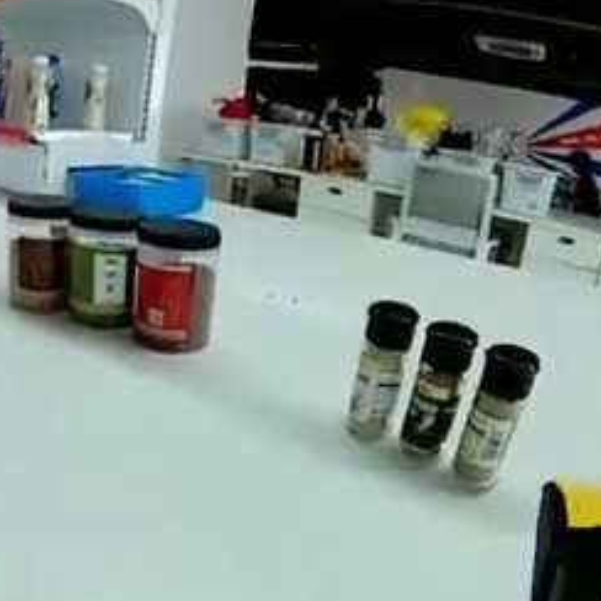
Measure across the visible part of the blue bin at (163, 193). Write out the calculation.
Real size ~ 31.8 cm
Opposite edges: (68, 183), (203, 196)
Size in the image = sqrt((203 - 68)**2 + (196 - 183)**2) = 136 px
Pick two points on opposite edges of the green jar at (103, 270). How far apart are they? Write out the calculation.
Real size ~ 12.3 cm
Opposite edges: (103, 210), (103, 326)
Size in the image = 326 - 210 = 116 px
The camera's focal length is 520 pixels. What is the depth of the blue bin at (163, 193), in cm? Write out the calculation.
Depth = focal length * real size / size in the image = 520 * 31.8 / 136 = 121.6 cm
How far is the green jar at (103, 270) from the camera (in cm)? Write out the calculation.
Depth = focal length * real size / size in the image = 520 * 12.3 / 116 = 55.1 cm
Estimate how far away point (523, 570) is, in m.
0.24
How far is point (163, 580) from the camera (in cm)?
23.2
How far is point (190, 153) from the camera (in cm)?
320.5
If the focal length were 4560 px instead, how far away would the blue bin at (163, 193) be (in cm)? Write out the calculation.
Depth = focal length * real size / size in the image = 4560 * 31.8 / 136 = 1066.2 cm
